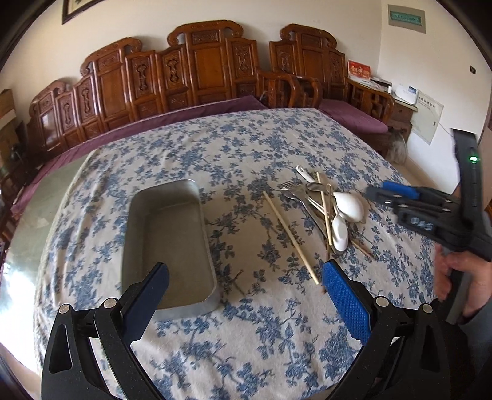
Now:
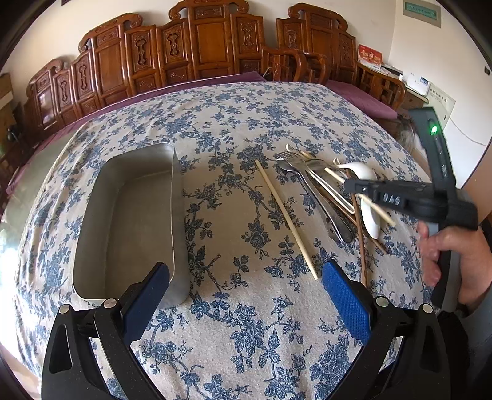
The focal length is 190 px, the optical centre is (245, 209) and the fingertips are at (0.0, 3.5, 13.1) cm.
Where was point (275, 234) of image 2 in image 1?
[284, 251]
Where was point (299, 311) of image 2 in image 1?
[306, 308]
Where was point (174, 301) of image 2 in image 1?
[208, 308]
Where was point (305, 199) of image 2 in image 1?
[305, 222]
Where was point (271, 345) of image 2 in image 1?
[287, 335]
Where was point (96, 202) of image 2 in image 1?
[131, 231]
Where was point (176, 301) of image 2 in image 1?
[210, 308]
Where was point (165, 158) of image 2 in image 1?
[188, 191]
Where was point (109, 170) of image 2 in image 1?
[138, 202]
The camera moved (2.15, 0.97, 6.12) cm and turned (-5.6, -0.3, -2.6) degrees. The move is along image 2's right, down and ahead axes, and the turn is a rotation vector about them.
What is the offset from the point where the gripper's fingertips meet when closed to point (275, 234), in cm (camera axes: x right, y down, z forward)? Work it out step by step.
Same point in image 1: (284, 251)
Lens distortion: small
Without the rotation = (284, 251) rotated by (5.6, 0.3, 2.6) degrees = (283, 234)
Shift in x = 283 − 275 = 8 px, too small to triangulate
Depth by eye ≈ 21.6 cm
Right of the camera = (x − centre x) × depth ÷ focal length = (275 − 245) × 21.6 ÷ 190 = 3.4 cm
Down from the camera = (y − centre y) × depth ÷ focal length = (234 − 209) × 21.6 ÷ 190 = 2.8 cm
Offset = (right, down, depth) − fingertips = (3.4, 2.8, 21.6) − (0.0, 3.5, 13.1) = (3.4, -0.7, 8.5) cm
Between the fingers? no
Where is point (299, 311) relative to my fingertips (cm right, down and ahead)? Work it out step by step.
Same point in image 1: (306, 308)
Lens distortion: too large to triangulate
Depth by eye ≈ 16.3 cm
Right of the camera ≈ 5.4 cm
Down from the camera ≈ 10.1 cm
Offset = (right, down, depth) − fingertips = (5.4, 10.1, 16.3) − (0.0, 3.5, 13.1) = (5.4, 6.6, 3.2) cm
Between the fingers? no
